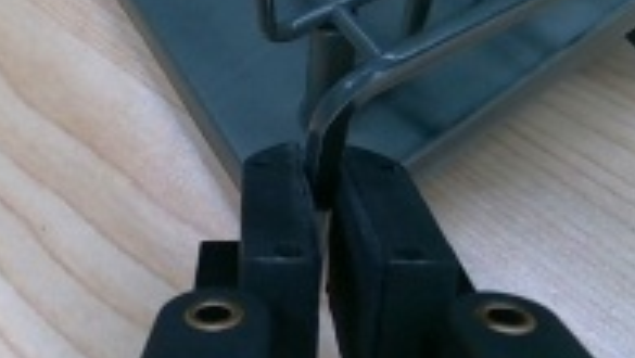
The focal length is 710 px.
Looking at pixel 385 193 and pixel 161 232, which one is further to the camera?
pixel 161 232

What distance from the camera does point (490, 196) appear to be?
0.14 metres

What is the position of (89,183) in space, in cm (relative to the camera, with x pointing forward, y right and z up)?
(14.2, -4.7, -0.1)

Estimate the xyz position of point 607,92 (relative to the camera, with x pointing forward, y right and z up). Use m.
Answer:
(0.156, 0.061, 0.018)

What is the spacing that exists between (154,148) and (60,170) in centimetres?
2.0

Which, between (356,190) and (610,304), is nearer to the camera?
(356,190)

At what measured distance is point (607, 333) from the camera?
131 mm

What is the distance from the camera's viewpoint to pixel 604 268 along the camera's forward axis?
13.7cm

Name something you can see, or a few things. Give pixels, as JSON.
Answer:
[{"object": "bent corner wire", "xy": [337, 118]}]

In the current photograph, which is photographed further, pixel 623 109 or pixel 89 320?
pixel 623 109

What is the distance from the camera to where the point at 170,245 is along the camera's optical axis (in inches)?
5.36

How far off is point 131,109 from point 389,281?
0.309 feet

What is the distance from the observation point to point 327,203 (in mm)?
95

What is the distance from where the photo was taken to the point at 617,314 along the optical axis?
5.23 inches

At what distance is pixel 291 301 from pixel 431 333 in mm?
15

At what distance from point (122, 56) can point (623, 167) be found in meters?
0.11

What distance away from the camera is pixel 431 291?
2.91 inches

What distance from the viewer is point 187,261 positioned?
0.442 ft
